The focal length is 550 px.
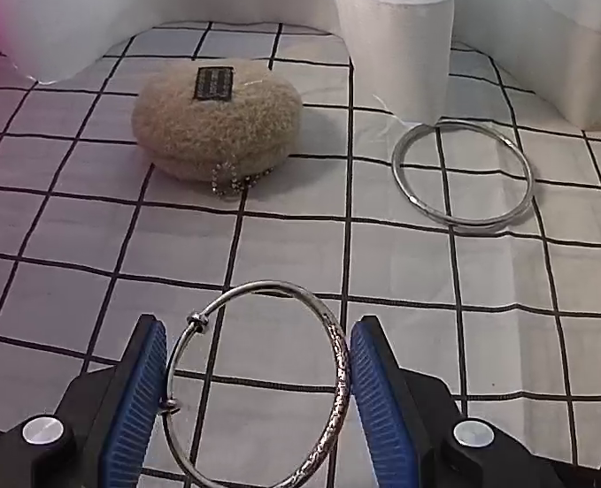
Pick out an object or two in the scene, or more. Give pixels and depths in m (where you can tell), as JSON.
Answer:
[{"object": "plain silver bangle", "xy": [461, 177]}, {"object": "beige fluffy pouch", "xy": [214, 127], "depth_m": 0.223}, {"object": "thin silver hoop bracelet", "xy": [328, 428]}]

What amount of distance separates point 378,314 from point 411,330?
1.5 centimetres

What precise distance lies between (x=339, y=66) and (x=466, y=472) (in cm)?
27.5

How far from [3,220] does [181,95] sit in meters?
0.11

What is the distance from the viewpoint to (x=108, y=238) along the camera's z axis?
23.0 centimetres

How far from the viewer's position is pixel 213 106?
223 millimetres

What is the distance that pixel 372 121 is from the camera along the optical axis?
0.924 feet

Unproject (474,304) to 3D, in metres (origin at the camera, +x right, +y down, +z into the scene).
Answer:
(0.073, 0.026, 0.218)

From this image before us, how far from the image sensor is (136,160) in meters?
0.26

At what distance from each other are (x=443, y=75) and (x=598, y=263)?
0.402ft

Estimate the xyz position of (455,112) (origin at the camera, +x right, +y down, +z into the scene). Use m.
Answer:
(0.088, -0.072, 0.289)

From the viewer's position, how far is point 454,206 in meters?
0.25

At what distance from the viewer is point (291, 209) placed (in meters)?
0.24

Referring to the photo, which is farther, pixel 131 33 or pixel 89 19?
pixel 131 33

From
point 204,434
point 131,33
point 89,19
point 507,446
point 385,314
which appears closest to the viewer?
point 507,446

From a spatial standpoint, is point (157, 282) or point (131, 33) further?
point (131, 33)

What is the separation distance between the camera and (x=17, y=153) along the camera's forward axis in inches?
10.17

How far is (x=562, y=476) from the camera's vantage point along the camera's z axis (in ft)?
0.24
